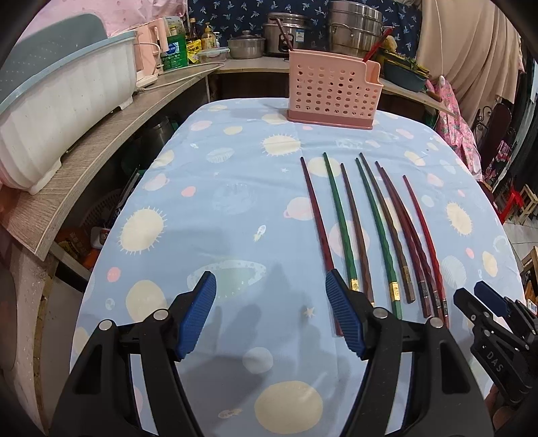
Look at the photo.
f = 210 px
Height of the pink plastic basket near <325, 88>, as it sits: 13.7 cm
